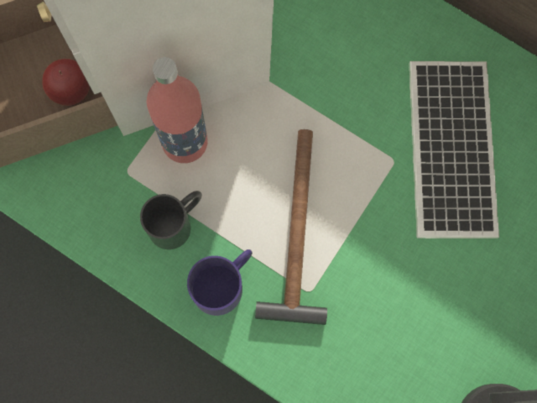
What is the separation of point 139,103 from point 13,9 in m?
0.26

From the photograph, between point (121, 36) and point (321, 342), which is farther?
point (321, 342)

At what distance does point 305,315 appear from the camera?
1190mm

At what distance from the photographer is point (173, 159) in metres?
1.26

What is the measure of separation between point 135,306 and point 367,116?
0.86 m

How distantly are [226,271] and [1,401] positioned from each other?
0.90 metres

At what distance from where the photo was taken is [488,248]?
1247mm

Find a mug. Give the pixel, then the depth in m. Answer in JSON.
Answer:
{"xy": [168, 219], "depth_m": 1.243}

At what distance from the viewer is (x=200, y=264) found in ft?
3.82

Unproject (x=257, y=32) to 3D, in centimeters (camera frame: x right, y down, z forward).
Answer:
(-1.6, -23.9, 109.7)

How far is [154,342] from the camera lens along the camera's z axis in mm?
1862

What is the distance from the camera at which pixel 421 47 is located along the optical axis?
132.7cm

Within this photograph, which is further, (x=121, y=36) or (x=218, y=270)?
(x=218, y=270)

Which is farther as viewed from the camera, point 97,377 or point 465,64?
point 97,377

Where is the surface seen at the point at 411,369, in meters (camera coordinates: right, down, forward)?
(0.221, 0.260, 1.201)

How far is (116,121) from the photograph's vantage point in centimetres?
120.8

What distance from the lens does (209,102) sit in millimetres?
1283

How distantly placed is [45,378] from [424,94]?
3.702 ft
